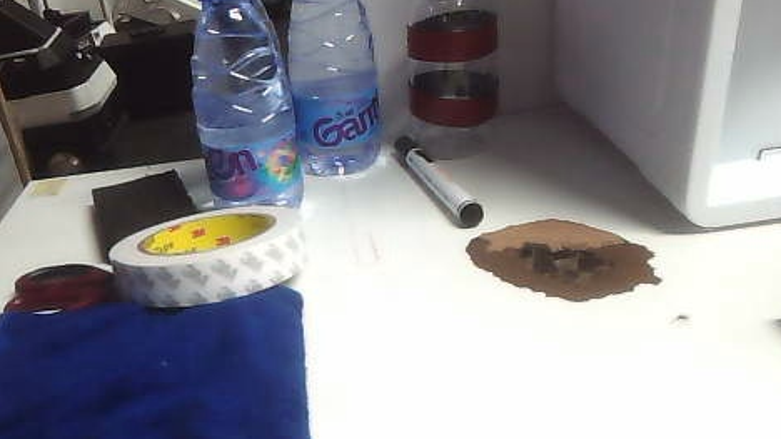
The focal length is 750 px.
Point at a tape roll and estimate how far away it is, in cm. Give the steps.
Position in the image: (216, 256)
Endpoints: (116, 274), (305, 240)
Span in pixels = √((305 - 116)² + (274 - 240)²) = 192 px
Actual span ≈ 11.0 cm
Depth = focal length × actual span / span in pixels = 750 × 11.0 / 192 = 43.0 cm
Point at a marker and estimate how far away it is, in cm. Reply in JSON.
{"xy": [468, 211], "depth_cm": 48.4}
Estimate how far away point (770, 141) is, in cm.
44.1
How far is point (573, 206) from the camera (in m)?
0.484
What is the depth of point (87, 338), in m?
0.405
